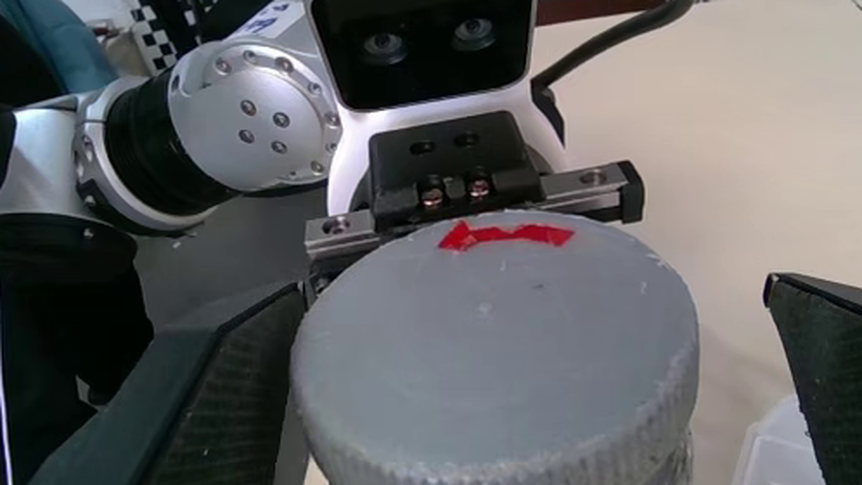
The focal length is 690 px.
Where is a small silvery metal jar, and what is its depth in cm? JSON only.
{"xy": [494, 371], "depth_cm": 7.6}
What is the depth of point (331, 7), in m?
0.124
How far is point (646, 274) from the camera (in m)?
0.087
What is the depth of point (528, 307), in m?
0.084
